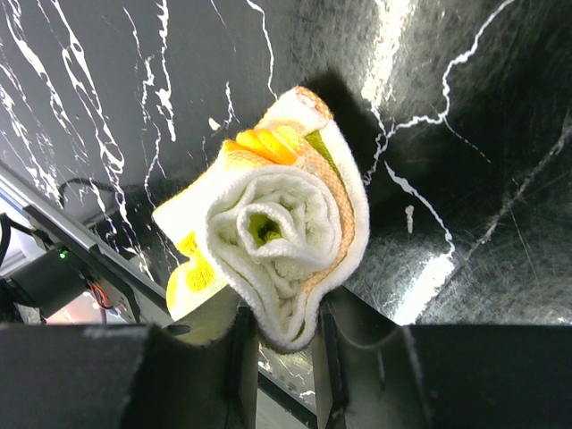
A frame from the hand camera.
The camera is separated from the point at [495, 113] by 8.8 cm.
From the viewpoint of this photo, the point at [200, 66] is 13.8 cm away.
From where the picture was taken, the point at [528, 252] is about 10.2 cm away.
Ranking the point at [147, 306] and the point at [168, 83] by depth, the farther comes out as the point at [147, 306].
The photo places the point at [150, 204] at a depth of 23.3 cm.
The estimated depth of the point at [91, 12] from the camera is 16.0 cm.
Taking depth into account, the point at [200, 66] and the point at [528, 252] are 13.2 cm apart.
